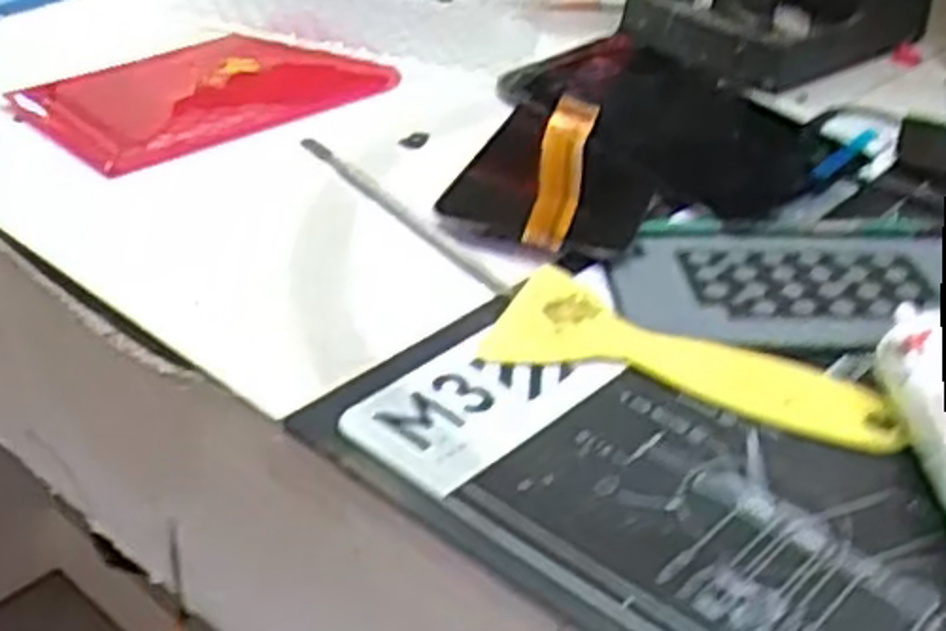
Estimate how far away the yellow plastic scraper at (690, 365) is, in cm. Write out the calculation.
Edge pixels: (486, 335), (907, 438)
Actual size across the view ≈ 13.3 cm
Size in pixels = √((907 - 486)² + (438 - 335)²) = 433 px
Focal length ≈ 1190 px
Depth = focal length · actual size / size in pixels = 1190 · 13.3 / 433 = 36.6 cm
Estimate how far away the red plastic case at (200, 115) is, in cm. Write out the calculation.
Edge pixels: (60, 147), (382, 65)
Actual size across the view ≈ 15.0 cm
Size in pixels = √((382 - 60)² + (147 - 65)²) = 332 px
Depth = focal length · actual size / size in pixels = 1190 · 15.0 / 332 = 53.8 cm
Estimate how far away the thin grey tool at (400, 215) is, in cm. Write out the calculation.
Edge pixels: (306, 139), (507, 296)
Actual size across the view ≈ 9.6 cm
Size in pixels = √((507 - 306)² + (296 - 139)²) = 255 px
Depth = focal length · actual size / size in pixels = 1190 · 9.6 / 255 = 44.8 cm
